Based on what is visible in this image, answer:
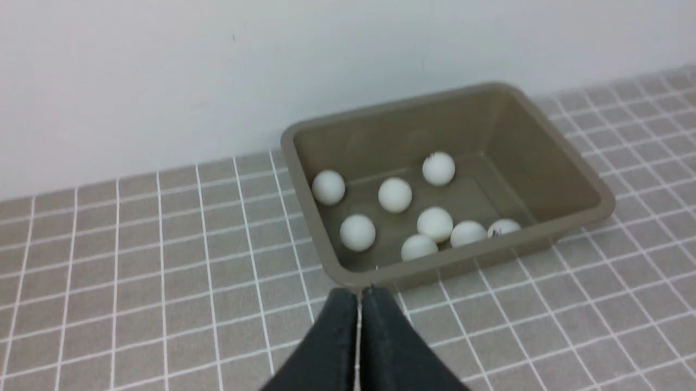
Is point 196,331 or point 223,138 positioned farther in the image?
point 223,138

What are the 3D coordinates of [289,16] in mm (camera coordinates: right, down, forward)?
(-65, -196, 520)

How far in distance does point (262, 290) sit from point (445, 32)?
14.71 inches

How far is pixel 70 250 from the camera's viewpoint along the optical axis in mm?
537

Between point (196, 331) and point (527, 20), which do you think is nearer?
point (196, 331)

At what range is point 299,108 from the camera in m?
0.621

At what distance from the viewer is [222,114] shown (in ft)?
1.946

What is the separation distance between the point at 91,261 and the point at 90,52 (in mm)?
217

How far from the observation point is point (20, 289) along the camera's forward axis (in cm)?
50.4

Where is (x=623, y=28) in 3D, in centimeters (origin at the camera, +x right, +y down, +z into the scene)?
(38.2, -24.3, 69.0)

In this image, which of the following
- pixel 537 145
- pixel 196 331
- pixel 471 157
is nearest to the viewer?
pixel 196 331

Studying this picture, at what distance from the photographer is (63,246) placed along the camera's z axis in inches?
21.31

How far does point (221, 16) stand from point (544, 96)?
500mm

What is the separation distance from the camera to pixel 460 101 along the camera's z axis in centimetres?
59.9

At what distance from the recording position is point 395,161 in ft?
2.054

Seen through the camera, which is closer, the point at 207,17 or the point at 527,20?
the point at 207,17

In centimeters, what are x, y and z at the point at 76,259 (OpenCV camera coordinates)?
(-29.4, 6.3, 53.0)

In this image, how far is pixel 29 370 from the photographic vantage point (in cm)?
45.0

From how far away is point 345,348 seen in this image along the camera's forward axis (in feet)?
0.286

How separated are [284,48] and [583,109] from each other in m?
0.468

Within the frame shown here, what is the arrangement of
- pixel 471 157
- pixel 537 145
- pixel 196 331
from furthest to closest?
pixel 471 157, pixel 537 145, pixel 196 331

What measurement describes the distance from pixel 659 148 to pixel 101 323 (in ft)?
2.424

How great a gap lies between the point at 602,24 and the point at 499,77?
0.494 ft
